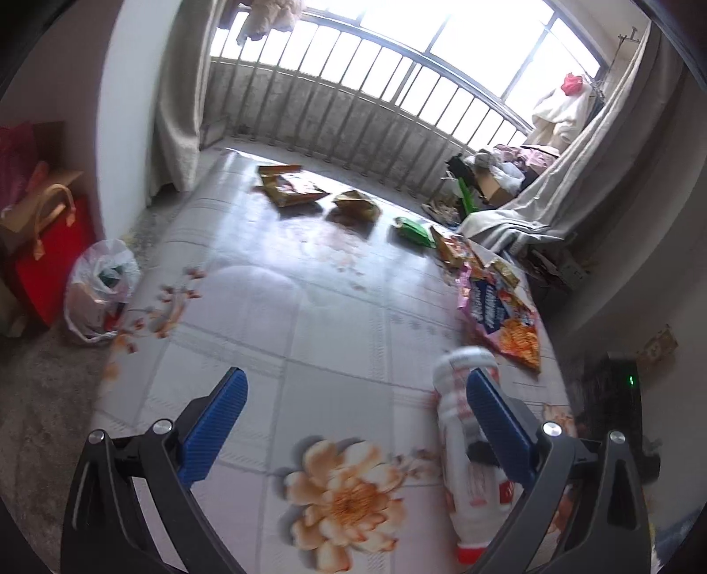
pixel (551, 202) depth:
88.1 cm
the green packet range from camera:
43.3 cm
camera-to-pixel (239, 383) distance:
10.0 cm
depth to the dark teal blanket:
can't see any dark teal blanket
